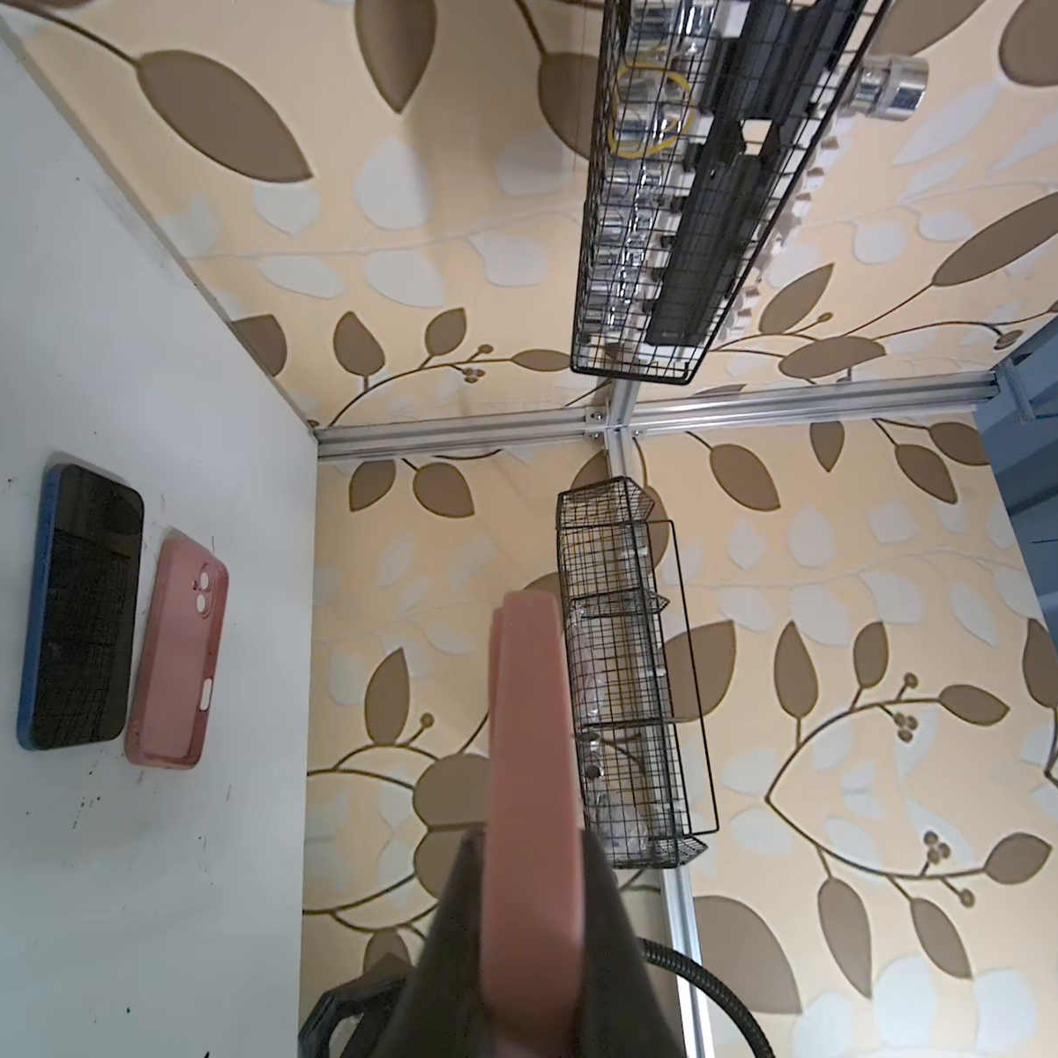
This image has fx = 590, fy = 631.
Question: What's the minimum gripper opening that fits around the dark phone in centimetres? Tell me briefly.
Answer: The dark phone is roughly 6.3 cm across.

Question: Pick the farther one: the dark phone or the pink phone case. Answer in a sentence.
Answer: Of the dark phone and the pink phone case, the one farther from the camera is the pink phone case.

